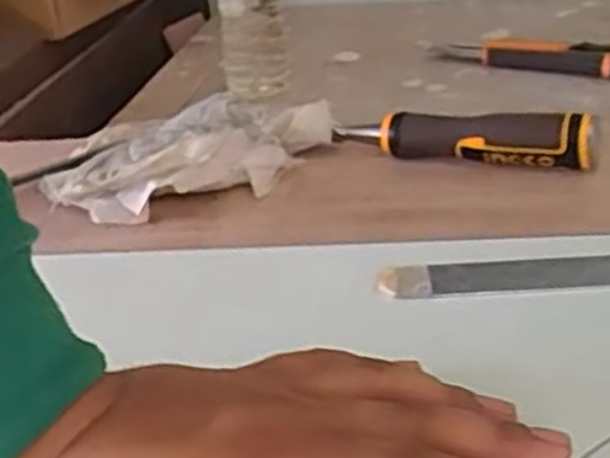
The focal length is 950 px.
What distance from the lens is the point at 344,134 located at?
0.621m

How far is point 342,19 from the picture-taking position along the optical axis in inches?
39.75

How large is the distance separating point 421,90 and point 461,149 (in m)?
0.200

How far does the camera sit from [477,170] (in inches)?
22.86

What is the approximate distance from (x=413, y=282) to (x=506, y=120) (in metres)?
0.185

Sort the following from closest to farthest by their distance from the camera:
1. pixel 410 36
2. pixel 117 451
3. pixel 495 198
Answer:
1. pixel 117 451
2. pixel 495 198
3. pixel 410 36

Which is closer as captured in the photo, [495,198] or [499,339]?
[499,339]

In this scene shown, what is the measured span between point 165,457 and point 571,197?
351mm

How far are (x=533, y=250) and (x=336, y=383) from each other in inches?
6.72

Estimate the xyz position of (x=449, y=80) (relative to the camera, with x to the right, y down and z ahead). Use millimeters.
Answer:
(120, -123, 783)

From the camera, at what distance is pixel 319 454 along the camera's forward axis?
0.275 m

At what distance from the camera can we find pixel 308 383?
1.020 ft

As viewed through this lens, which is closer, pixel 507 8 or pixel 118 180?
pixel 118 180

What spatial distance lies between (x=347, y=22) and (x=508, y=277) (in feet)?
2.045

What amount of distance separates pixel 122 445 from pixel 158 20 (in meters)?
0.930

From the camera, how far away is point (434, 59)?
2.743 feet

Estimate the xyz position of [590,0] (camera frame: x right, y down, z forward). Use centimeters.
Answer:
(29.1, -23.2, 96.3)

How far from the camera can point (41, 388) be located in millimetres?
277

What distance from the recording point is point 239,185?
1.903 ft

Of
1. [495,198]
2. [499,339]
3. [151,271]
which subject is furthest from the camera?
[495,198]

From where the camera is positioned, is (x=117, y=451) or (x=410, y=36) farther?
(x=410, y=36)

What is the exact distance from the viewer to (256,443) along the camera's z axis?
27.3 centimetres

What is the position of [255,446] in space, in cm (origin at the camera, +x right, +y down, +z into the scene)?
(-1.4, 6.2, 27.2)
